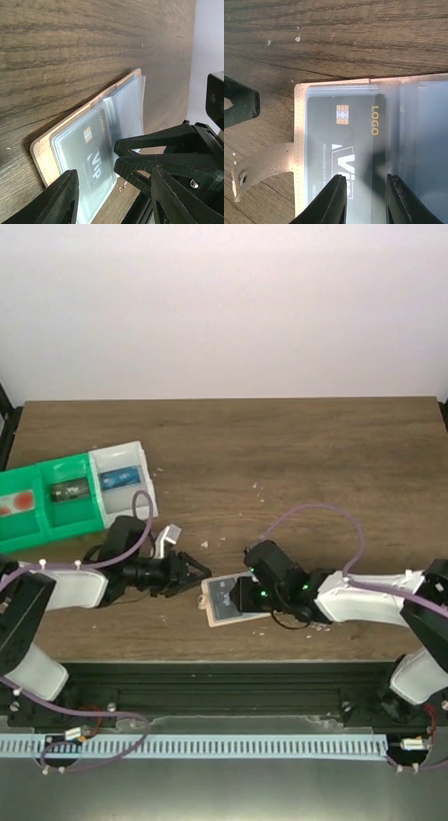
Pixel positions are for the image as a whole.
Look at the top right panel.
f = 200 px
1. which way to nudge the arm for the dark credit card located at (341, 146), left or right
Left.
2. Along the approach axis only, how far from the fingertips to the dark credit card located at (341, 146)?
22 millimetres.
